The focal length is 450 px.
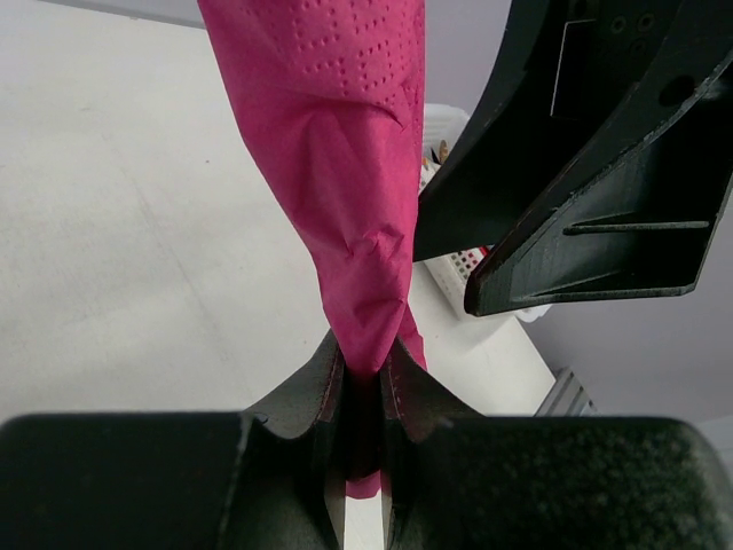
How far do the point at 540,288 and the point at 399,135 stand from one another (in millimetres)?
81

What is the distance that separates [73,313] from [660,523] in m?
0.402

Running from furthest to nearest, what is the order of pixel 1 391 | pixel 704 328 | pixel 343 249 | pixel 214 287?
pixel 704 328, pixel 214 287, pixel 1 391, pixel 343 249

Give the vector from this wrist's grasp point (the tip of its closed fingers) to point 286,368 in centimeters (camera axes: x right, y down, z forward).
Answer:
(-8.0, 6.8, 29.4)

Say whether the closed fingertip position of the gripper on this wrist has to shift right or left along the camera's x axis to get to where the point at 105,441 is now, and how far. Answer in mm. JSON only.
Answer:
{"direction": "left", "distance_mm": 18}

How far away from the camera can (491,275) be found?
129mm

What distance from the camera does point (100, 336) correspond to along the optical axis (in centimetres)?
35.0

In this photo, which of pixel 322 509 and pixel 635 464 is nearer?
pixel 635 464

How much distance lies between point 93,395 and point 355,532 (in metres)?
0.253

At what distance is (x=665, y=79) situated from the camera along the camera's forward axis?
0.123m

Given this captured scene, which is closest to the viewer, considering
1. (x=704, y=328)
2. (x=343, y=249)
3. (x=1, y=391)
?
(x=343, y=249)

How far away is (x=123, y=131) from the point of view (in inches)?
17.76

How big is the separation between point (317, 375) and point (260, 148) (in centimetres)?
4.9

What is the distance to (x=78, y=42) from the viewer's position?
468mm

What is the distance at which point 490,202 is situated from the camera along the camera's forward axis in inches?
7.06

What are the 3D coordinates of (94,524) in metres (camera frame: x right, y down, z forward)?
(-0.018, 0.016, 0.029)

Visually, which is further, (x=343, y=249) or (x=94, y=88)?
(x=94, y=88)

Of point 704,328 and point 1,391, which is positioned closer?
point 1,391

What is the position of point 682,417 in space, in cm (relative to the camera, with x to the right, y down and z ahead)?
(50.7, 21.9, 72.0)

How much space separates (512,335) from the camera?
75.0 cm

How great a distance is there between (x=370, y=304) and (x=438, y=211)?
0.290ft

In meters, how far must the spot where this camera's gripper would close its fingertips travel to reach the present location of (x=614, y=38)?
0.137

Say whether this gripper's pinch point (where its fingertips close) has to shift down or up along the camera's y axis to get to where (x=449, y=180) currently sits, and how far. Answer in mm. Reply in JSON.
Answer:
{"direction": "up", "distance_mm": 55}

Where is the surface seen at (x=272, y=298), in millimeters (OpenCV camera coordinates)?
(-102, 17, 470)

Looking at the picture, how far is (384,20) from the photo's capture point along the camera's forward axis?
0.066 meters

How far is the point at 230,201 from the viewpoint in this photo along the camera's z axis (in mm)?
496

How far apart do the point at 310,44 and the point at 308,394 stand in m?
0.061
